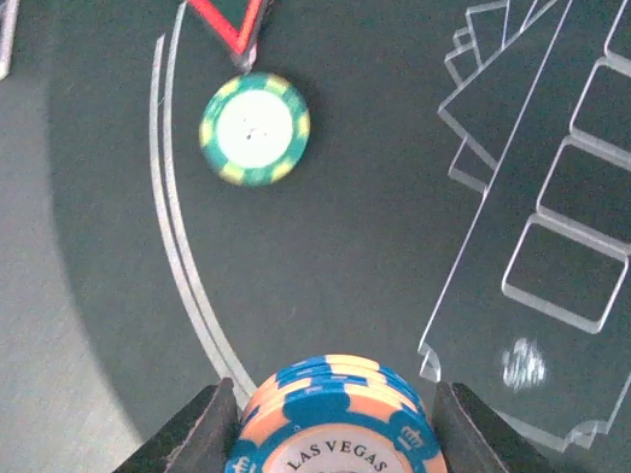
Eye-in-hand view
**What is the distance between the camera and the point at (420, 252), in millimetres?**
193 millimetres

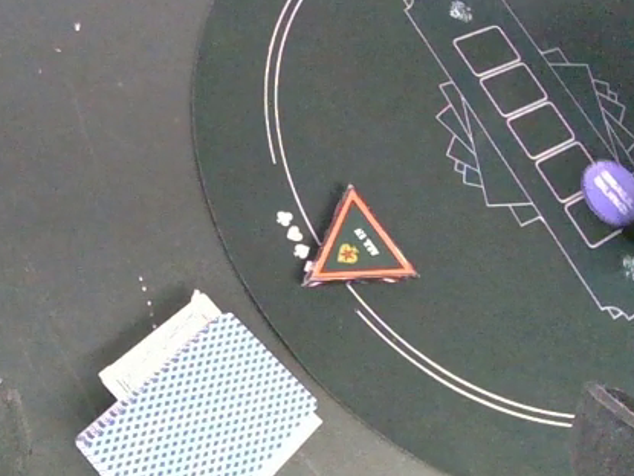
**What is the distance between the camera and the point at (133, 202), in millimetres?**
332 millimetres

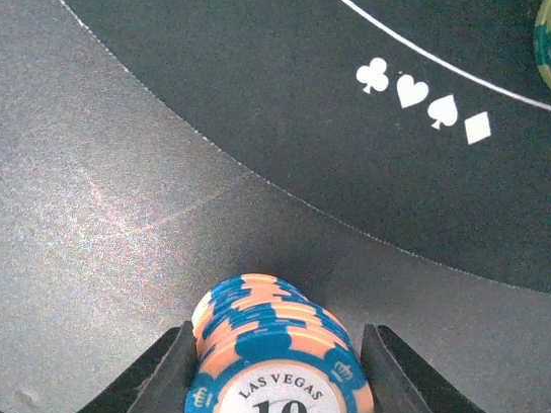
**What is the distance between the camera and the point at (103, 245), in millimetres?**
117 millimetres

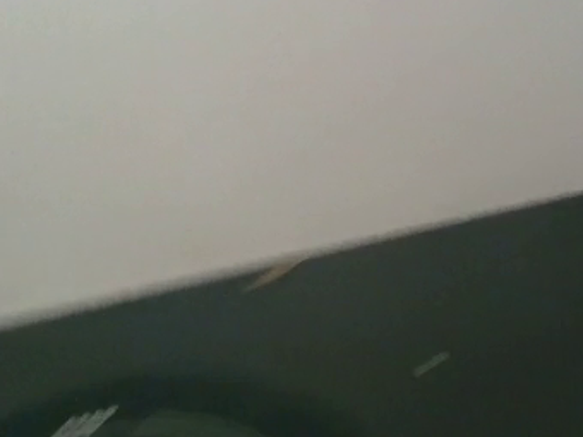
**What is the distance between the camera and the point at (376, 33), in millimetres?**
451 millimetres

